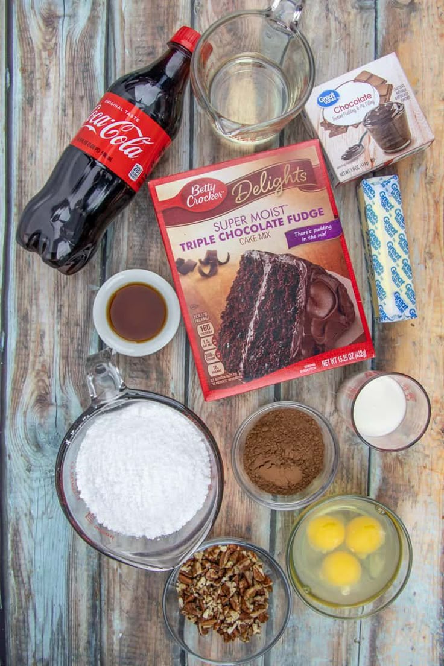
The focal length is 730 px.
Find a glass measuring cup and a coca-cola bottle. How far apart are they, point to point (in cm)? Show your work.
Glass measuring cup: pixel (79, 510), depth ≈ 56.3 cm
Coca-cola bottle: pixel (108, 160), depth ≈ 56.3 cm
Gap across the image ≈ 27.3 cm
Depth gap = 56.3 - 56.3 = 0.0 cm
Distance = √(gap across the image² + depth gap²) = √(27.3² + 0.0²) = 27.3 cm
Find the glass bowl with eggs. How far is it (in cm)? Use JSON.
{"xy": [348, 556], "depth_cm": 60.8}
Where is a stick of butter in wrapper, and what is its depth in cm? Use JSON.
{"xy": [386, 248], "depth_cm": 60.4}
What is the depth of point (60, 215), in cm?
57.8
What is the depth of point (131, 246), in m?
0.62
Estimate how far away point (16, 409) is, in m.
0.63
